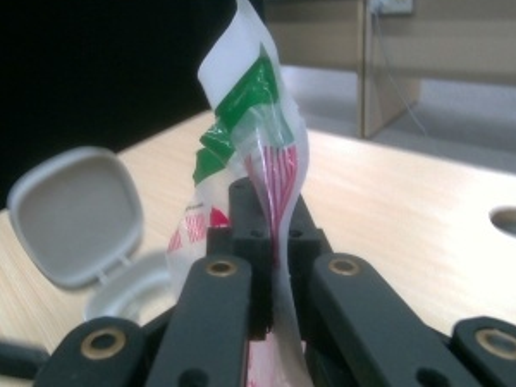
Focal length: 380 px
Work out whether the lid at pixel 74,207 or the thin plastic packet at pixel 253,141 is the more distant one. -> Farther: the lid
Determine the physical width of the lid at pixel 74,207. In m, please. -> That'd be about 0.073 m.
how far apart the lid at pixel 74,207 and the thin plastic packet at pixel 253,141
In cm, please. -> Looks like 15.6 cm.
